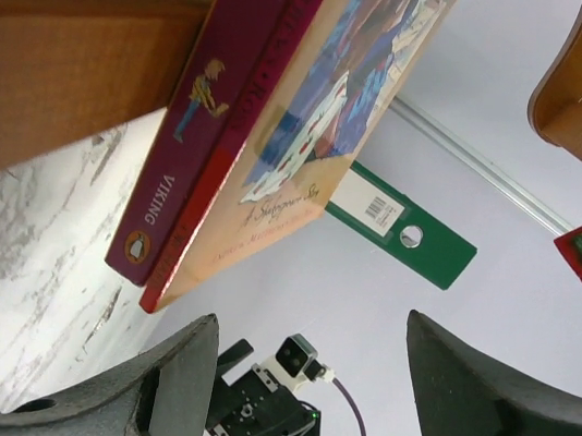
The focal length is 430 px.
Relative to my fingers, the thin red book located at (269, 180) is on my left.
